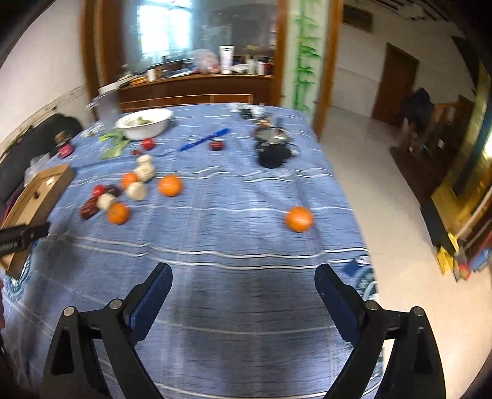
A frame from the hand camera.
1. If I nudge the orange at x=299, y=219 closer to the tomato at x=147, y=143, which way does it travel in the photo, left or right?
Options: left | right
left
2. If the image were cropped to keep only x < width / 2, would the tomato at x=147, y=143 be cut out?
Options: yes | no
no
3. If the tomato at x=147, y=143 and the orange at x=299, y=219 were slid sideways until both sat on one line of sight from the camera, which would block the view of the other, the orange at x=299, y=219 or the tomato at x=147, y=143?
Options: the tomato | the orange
the orange
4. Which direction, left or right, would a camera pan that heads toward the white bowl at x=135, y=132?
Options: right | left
left
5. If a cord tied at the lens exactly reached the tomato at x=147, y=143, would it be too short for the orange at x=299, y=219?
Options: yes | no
no
